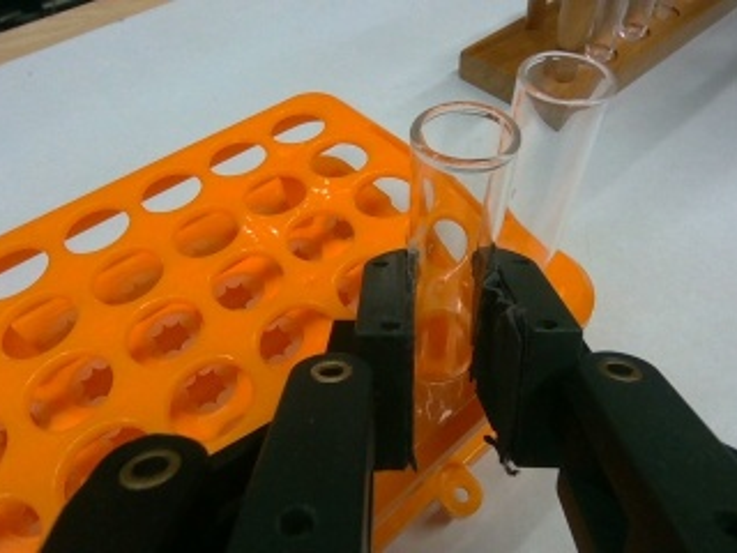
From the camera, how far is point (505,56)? It's 0.244 metres away.
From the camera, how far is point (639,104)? It's 0.238 metres away.
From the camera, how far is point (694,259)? It's 0.178 metres away.
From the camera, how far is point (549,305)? It's 0.078 metres away.
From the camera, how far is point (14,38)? It's 0.371 metres away.
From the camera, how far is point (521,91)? It's 0.072 metres away.
